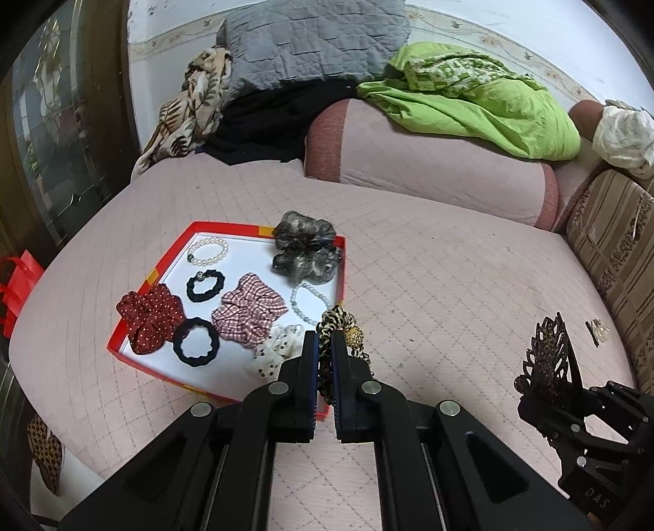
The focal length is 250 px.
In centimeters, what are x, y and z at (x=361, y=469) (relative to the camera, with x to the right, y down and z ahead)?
(3.4, 18.3, 18.1)

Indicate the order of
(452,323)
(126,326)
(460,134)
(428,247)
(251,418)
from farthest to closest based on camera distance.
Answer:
(460,134) > (428,247) > (452,323) > (126,326) > (251,418)

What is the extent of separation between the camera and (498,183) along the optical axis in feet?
1.745

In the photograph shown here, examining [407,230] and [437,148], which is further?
[437,148]

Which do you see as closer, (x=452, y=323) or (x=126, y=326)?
(x=126, y=326)

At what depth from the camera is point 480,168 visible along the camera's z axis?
52.8cm

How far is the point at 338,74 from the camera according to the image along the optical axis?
55.4 cm

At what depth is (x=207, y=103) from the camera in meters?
0.565

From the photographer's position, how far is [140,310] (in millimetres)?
236

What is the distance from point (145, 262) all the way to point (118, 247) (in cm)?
11.1

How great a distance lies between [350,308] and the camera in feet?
1.063

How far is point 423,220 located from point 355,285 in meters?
0.249

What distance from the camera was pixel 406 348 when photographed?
28.4cm

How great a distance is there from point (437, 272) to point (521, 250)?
285 mm

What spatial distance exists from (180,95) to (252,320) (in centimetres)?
80.4

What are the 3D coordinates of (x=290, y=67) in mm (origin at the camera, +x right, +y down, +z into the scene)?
(-101, -594, 539)

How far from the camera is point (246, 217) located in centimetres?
45.8

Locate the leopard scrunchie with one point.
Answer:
(337, 327)
